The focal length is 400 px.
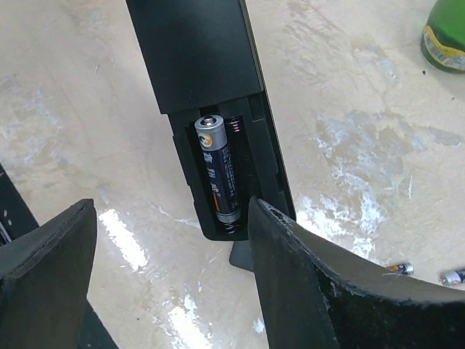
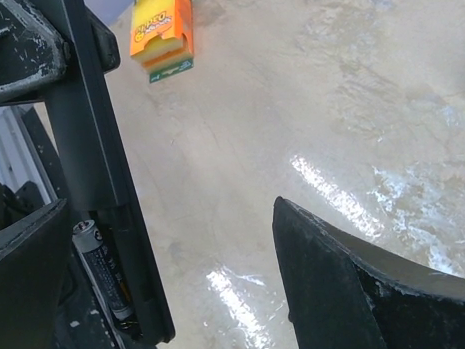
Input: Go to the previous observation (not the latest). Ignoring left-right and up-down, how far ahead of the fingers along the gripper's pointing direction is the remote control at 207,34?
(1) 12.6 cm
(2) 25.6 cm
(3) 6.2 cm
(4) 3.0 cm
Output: (4)
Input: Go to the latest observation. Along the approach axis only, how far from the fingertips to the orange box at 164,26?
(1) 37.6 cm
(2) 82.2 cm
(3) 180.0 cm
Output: (1)
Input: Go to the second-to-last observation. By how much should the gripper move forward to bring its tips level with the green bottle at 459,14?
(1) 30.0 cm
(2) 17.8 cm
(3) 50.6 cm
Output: (2)
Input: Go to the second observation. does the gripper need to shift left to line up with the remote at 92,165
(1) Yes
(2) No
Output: (1)
